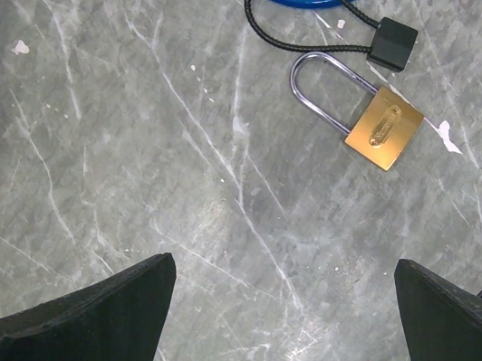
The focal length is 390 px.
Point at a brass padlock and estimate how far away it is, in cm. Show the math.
Position in the image: (384, 128)
Endpoints: (293, 63), (407, 144)
Apparent span = √((407 - 293)² + (144 - 63)²) = 140 px
True span ≈ 11.5 cm
Depth = focal length × true span / apparent span = 390 × 11.5 / 140 = 32.0 cm
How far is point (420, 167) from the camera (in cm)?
34.4
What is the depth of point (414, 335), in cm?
12.5
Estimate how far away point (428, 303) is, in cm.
11.1
